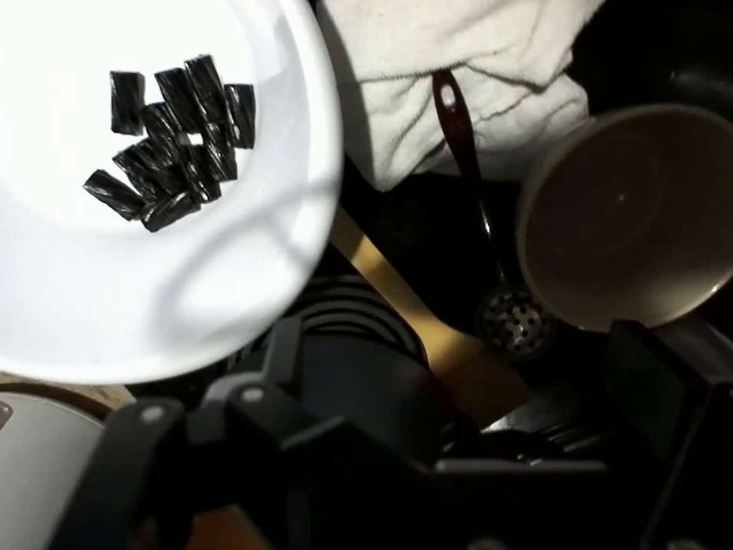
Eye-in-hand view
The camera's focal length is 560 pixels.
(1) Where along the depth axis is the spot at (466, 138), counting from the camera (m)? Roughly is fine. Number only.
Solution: 0.36
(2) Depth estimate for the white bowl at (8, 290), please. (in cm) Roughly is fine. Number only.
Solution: 34
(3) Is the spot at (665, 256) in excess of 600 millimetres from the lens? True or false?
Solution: false
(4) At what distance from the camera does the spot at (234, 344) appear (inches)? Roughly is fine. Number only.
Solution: 12
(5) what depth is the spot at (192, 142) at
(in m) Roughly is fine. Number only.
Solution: 0.38
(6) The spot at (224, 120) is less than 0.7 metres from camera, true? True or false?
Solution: true
